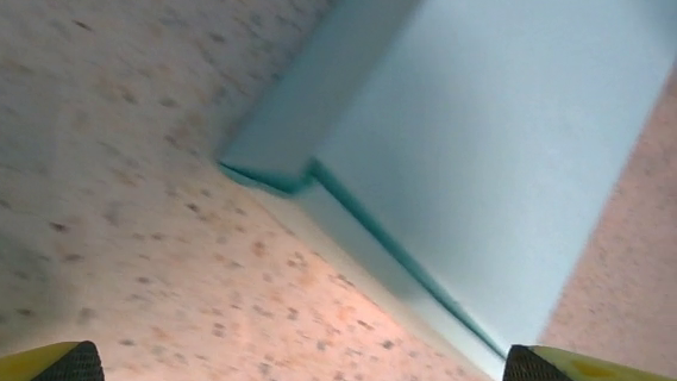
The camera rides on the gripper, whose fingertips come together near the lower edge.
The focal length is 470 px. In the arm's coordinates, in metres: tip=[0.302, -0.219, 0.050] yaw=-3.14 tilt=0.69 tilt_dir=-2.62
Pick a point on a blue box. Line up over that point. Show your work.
Blue box: at (499, 116)
Going straight down, the gripper lands at: (218, 307)
Offset right in the picture: about 0.058 m
Offset up in the picture: about 0.051 m
Picture right, in the arm's axes = (cos(yaw), sin(yaw)) = (cos(-3.14), sin(-3.14)) = (-1.000, -0.002)
Picture up, in the arm's axes = (-sin(yaw), cos(yaw)) = (0.002, -1.000)
Move = offset right * picture right + offset up * picture up = 0.058 * (-1.000, -0.002) + 0.051 * (0.002, -1.000) = (-0.058, -0.051) m
New position = tip + move = (0.302, -0.219) + (-0.058, -0.051) = (0.244, -0.270) m
Length of the move = sqrt((-0.058)^2 + (-0.051)^2) = 0.077 m
Already lined up (within 0.02 m)? 0.077 >= 0.02, so no
